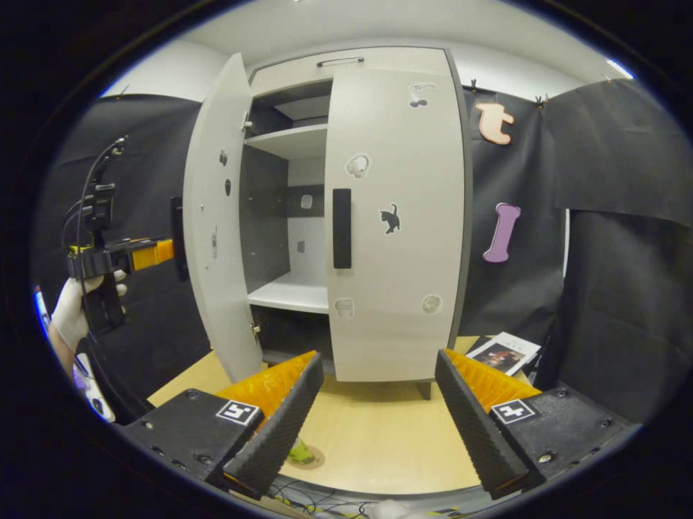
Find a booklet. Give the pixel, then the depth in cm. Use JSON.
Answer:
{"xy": [507, 353], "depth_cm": 54.2}

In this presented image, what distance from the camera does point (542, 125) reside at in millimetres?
643

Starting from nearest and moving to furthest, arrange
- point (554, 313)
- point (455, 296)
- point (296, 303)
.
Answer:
point (455, 296)
point (296, 303)
point (554, 313)

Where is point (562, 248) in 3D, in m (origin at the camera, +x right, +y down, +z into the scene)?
(1.017, -0.071, 0.744)

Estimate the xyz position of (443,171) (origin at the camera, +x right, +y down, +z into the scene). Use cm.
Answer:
(16.9, -18.1, 36.3)

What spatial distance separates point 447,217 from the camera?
1.256ft

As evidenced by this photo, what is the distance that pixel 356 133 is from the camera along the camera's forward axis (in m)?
0.361

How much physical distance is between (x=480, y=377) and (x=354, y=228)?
13.44 inches

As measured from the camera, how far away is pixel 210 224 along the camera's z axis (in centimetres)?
36.6

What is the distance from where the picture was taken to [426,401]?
49.4 cm

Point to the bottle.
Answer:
[302, 453]

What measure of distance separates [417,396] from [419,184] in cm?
61.0

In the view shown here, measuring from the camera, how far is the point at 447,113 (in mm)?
331

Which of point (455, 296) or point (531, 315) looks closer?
point (455, 296)

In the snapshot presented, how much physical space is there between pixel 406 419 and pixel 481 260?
0.789 metres

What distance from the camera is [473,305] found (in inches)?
37.08

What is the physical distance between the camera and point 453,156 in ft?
1.162

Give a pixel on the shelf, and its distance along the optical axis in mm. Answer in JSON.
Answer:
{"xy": [291, 294], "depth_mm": 584}

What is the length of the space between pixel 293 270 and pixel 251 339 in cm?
31.4

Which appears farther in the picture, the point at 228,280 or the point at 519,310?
the point at 519,310

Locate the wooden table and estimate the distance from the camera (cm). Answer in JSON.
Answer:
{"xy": [381, 440], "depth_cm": 36.7}
